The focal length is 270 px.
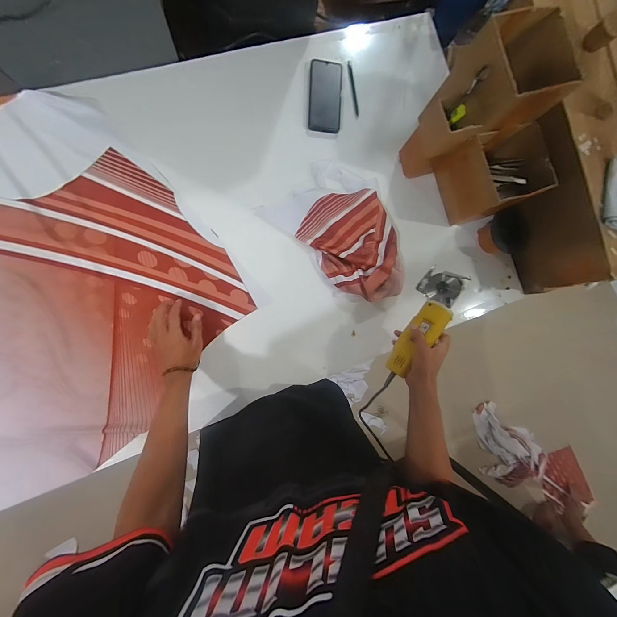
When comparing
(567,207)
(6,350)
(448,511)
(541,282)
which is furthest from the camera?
(541,282)

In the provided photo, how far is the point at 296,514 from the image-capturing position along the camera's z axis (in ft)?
0.848

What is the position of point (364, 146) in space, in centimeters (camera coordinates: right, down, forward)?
(14.1, -40.8, 69.2)

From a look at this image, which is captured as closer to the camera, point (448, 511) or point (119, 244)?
point (448, 511)

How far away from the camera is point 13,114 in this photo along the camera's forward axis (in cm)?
55.5

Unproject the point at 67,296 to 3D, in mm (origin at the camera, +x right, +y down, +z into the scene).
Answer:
(-499, -25, 569)

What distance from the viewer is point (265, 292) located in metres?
0.639

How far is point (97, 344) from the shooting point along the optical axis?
0.577 metres

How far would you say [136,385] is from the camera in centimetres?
59.3

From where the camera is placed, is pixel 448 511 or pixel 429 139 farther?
pixel 429 139

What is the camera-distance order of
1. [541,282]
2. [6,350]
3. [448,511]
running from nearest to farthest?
[448,511]
[6,350]
[541,282]

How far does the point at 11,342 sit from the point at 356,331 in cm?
72.4

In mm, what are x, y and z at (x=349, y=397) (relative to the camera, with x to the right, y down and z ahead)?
(216, 472, 1453)

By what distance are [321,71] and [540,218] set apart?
0.647m

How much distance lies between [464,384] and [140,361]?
5.118ft

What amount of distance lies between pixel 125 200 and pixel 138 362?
356 millimetres

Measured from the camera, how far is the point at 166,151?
0.620 m

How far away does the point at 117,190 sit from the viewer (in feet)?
1.962

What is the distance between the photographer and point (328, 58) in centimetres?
68.1

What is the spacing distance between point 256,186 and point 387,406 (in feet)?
4.291

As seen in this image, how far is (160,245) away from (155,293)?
0.108m

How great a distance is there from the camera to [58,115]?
56.8 centimetres
